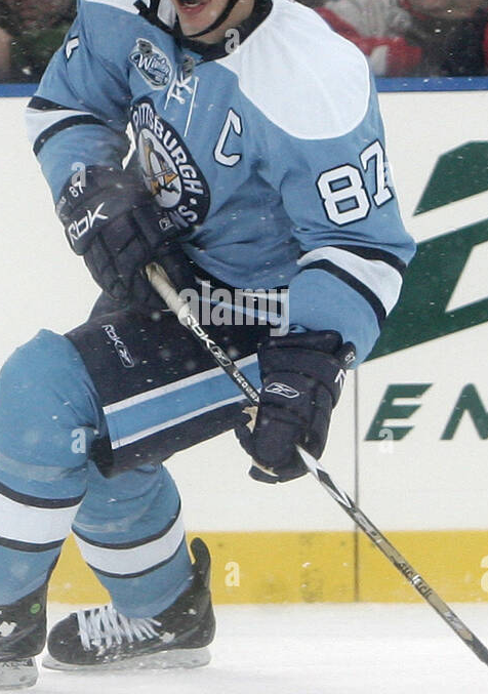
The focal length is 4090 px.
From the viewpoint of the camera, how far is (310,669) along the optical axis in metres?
6.61

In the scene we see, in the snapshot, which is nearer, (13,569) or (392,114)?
(13,569)

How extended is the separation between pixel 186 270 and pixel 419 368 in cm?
126

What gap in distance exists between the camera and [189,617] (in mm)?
6725

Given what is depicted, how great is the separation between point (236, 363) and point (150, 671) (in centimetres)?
55

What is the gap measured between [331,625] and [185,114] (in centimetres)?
138

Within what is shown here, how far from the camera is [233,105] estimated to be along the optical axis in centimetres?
624

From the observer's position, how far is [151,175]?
21.3ft

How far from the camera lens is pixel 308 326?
594cm

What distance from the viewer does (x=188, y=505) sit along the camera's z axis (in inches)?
302

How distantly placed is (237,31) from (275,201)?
0.28 m

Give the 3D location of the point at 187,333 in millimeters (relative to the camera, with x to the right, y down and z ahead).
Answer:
(-89, -21, 6394)

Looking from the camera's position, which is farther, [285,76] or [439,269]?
[439,269]

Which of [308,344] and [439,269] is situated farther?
[439,269]

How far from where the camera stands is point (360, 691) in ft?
20.6

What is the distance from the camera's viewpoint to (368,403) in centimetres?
762

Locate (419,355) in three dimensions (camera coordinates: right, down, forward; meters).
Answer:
(0.33, 0.02, 7.65)

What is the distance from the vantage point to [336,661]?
6.74 metres

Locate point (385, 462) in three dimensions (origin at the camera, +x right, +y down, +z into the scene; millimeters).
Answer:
(265, 216, 7633)

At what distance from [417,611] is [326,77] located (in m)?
1.68

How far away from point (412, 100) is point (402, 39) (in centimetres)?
18
